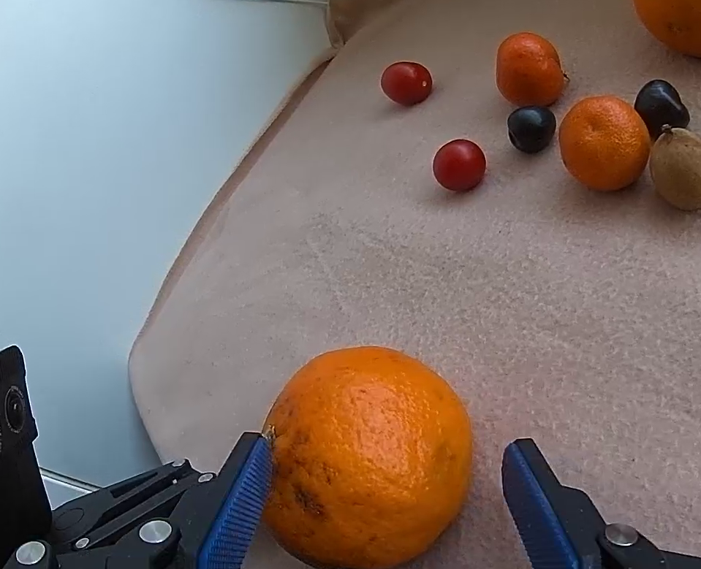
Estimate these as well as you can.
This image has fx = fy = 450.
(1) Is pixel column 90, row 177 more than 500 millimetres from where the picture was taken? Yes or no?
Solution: No
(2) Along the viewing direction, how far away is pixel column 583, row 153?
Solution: I'd estimate 144 millimetres.
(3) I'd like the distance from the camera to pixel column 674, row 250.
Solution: The depth is 124 millimetres.
